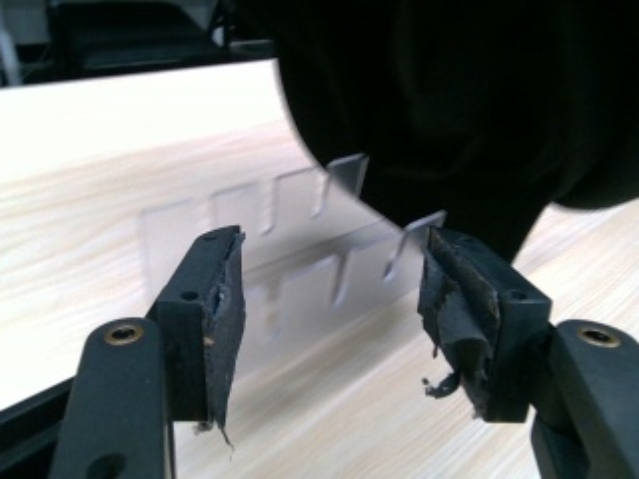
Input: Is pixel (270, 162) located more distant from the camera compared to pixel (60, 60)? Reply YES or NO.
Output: NO.
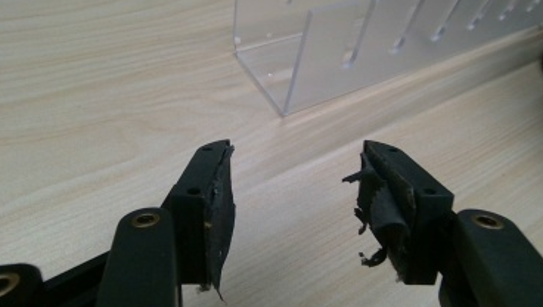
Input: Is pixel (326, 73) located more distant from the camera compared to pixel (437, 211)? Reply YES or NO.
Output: YES.
